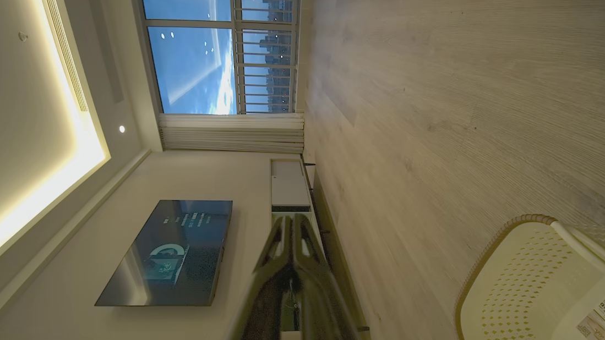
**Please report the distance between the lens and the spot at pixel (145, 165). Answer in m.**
3.509 m or so.

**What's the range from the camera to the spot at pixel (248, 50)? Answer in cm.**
386.1 cm from the camera.

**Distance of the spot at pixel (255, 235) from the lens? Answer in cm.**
Its depth is about 237.0 cm.

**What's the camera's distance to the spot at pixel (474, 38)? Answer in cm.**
Maybe 70.8 cm.

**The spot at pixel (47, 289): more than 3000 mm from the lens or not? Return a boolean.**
False

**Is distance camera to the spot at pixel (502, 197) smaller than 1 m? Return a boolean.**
True

